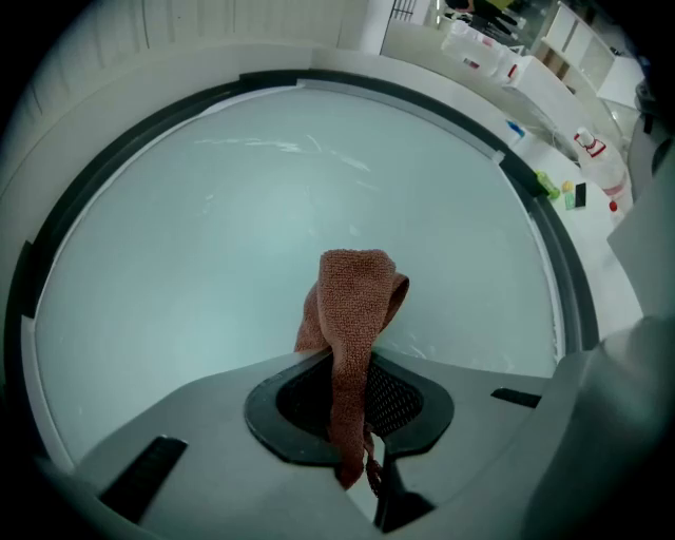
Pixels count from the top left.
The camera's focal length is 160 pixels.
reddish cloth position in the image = (348, 307)
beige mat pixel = Beige mat not visible
